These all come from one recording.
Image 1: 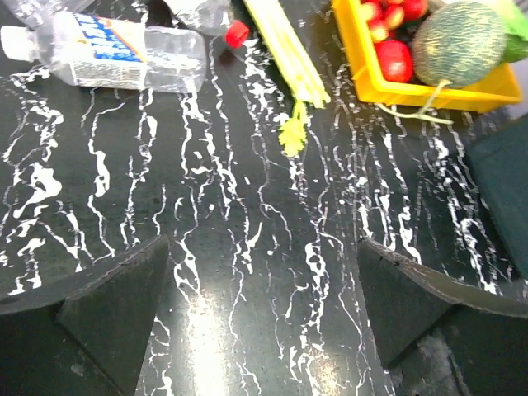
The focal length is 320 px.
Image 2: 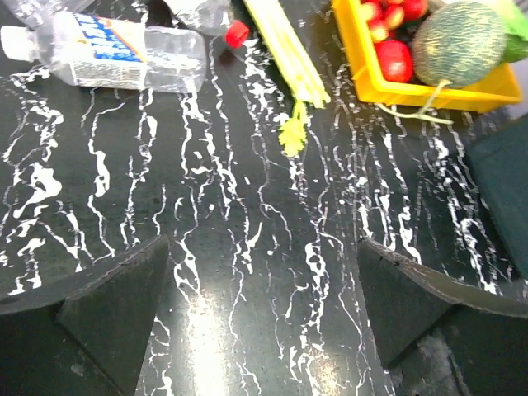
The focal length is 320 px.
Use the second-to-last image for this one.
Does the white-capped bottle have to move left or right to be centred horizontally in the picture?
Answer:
Right
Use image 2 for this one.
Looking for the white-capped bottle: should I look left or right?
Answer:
Left
